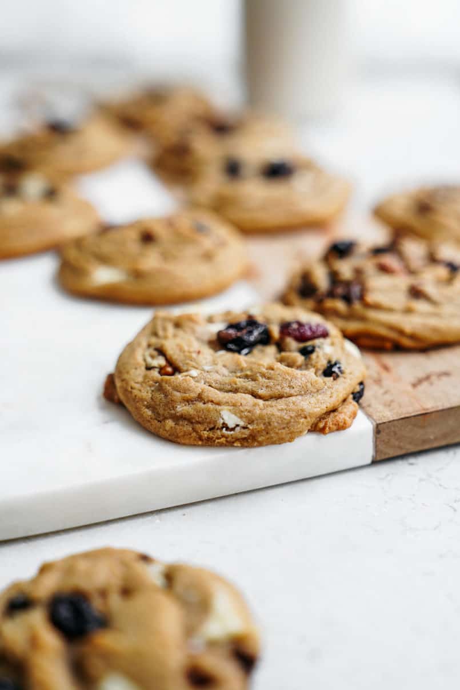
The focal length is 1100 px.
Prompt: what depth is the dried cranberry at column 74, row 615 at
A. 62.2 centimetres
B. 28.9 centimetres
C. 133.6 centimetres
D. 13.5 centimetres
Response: B

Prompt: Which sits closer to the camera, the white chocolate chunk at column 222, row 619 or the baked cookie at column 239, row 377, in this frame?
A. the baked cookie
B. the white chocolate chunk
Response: B

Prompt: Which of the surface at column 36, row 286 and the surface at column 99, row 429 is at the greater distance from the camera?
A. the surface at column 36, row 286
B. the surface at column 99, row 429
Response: A

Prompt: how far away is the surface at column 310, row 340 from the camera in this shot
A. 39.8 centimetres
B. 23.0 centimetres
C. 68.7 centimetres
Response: A

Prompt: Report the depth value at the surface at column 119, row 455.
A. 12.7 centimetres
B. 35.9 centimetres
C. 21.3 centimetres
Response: B

